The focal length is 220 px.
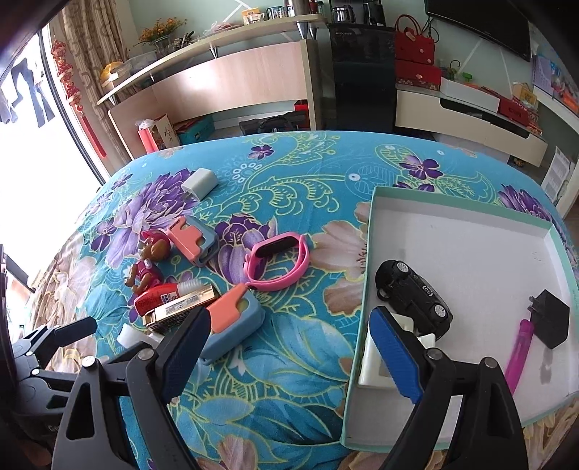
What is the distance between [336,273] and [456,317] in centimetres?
11.7

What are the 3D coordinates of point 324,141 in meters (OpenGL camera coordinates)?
(0.057, 0.171, -0.322)

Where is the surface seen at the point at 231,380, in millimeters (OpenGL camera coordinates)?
(-44, -103, -146)

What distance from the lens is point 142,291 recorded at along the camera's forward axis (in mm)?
189

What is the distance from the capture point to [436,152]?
0.275m

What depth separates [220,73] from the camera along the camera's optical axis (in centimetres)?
103.4

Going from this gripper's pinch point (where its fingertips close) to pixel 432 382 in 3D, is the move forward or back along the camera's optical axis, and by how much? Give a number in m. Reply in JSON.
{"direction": "back", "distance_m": 0.076}

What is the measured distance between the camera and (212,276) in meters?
0.214

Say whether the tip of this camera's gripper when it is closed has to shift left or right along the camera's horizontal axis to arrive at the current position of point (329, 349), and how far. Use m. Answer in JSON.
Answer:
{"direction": "right", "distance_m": 0.030}

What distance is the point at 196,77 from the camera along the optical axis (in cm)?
105.7

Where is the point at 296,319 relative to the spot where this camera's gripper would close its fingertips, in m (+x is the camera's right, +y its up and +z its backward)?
(0.006, -0.020, -0.044)

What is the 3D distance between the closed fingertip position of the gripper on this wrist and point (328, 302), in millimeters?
58

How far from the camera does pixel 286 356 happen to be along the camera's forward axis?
0.154 m

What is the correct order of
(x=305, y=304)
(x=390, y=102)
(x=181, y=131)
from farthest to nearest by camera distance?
1. (x=181, y=131)
2. (x=390, y=102)
3. (x=305, y=304)

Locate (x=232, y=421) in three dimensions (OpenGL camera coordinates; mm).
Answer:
(-42, -129, -125)

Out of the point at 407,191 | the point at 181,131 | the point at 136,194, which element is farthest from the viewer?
the point at 181,131

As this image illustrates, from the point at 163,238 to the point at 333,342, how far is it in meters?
0.206

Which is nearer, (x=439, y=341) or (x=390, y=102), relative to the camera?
(x=439, y=341)

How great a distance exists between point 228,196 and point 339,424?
0.914 feet

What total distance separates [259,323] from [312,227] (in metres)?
0.114

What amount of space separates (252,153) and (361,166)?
174 millimetres

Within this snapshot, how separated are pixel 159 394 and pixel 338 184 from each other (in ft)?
0.872

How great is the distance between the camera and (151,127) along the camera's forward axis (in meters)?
1.025

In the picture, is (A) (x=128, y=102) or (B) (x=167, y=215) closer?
(B) (x=167, y=215)

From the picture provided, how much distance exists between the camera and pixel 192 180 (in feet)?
0.943

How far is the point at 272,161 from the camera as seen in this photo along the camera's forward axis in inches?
12.20

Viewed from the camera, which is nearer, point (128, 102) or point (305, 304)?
point (305, 304)
